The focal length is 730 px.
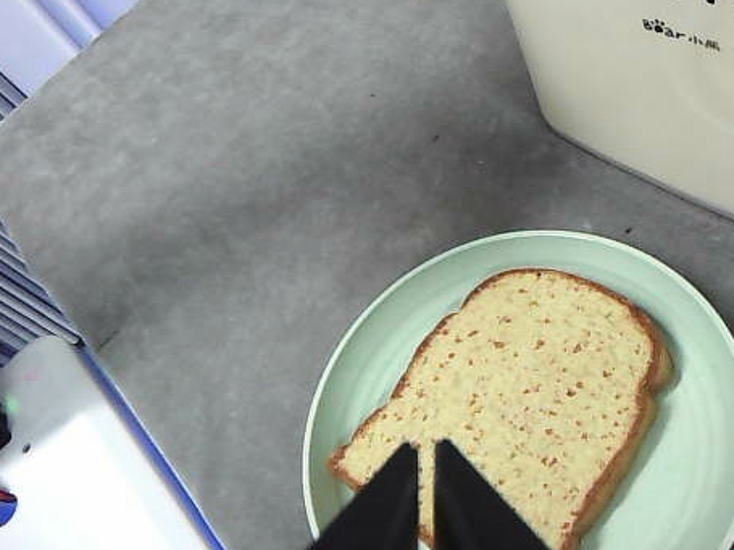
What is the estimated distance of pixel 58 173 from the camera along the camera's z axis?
2.020 ft

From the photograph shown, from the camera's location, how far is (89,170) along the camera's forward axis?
1.970ft

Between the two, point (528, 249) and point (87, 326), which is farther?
point (87, 326)

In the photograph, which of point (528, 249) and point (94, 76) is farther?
point (94, 76)

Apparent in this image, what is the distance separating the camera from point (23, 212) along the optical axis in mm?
606

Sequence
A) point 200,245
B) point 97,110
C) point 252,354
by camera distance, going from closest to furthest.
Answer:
1. point 252,354
2. point 200,245
3. point 97,110

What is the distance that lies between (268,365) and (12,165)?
0.370 metres

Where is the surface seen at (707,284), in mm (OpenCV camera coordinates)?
(160, 4, 332)

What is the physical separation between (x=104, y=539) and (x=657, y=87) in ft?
1.233

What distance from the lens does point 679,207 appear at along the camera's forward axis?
0.360m

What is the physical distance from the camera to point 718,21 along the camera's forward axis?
240 millimetres

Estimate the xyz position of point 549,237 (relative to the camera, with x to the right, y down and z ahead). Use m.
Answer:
(0.089, -0.018, 0.351)

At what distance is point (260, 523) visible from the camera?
1.203ft

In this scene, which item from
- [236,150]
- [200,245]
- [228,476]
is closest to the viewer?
[228,476]

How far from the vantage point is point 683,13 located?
0.821 feet

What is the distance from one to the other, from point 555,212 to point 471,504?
0.316 meters

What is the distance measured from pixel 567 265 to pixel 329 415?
0.448ft

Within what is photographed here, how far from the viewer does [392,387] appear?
360mm

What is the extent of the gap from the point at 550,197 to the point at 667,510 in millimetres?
180

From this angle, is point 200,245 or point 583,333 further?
point 200,245

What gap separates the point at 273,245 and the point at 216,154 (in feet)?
0.376

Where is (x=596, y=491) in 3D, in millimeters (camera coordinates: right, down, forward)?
(91, 86, 283)

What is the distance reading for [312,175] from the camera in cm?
48.9
